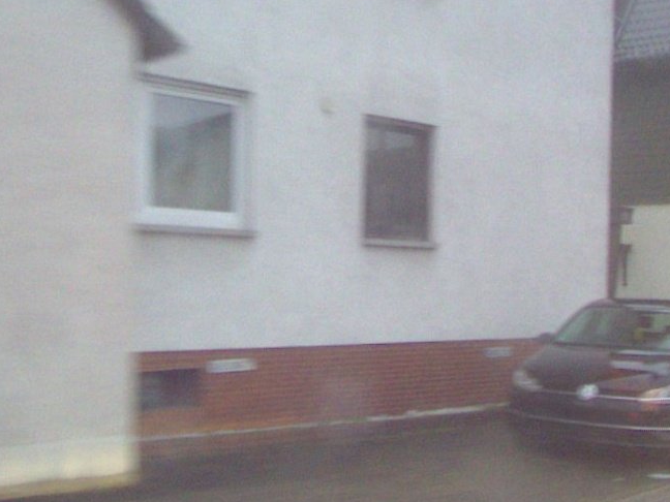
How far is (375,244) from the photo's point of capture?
11.1 m

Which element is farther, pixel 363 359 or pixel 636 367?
pixel 363 359

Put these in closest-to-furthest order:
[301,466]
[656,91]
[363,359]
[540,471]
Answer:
[301,466]
[540,471]
[363,359]
[656,91]

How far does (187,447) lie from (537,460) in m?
3.04

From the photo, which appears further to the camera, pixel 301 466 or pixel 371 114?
pixel 371 114

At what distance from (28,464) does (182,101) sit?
14.0ft

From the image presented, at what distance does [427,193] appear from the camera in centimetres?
1188

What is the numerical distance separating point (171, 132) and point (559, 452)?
458 centimetres

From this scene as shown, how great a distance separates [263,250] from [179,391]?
1.55 m

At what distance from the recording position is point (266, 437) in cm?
933

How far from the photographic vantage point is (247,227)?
9718 millimetres

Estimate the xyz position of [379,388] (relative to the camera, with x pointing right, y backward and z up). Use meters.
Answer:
(0.47, -11.11, -1.44)

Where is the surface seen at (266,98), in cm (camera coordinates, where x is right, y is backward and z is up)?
(-68, -995, 141)

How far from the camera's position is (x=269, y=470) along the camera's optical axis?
7.94 meters

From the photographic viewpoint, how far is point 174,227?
30.0 ft

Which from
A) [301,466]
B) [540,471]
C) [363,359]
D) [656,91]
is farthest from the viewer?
[656,91]

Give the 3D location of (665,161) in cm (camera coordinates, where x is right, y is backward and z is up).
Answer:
(673, -2232, 174)

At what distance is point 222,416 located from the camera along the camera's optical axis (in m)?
9.51

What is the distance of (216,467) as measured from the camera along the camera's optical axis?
783cm

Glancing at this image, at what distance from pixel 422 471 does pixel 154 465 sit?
2123 mm

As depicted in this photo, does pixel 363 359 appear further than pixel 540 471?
Yes

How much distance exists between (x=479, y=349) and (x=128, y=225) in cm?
515

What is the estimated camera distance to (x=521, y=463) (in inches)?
344
